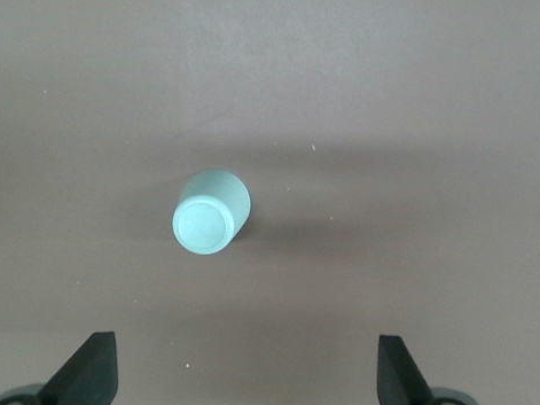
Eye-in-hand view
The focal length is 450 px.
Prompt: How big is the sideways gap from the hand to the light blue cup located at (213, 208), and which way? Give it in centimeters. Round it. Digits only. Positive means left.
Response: 5

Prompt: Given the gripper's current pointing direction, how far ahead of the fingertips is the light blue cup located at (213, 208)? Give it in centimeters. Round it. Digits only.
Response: 23

